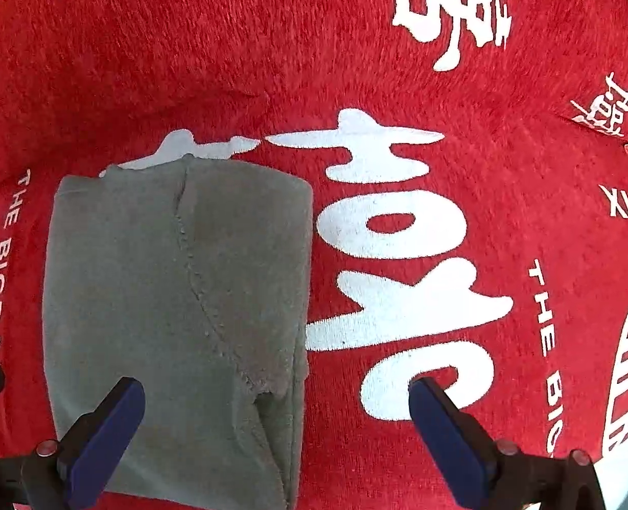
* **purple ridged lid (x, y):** No purple ridged lid visible
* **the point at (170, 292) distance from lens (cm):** 20.9
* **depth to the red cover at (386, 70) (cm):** 28.6
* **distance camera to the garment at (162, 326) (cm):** 20.2
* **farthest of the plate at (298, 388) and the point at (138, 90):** Plate not found
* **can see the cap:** No
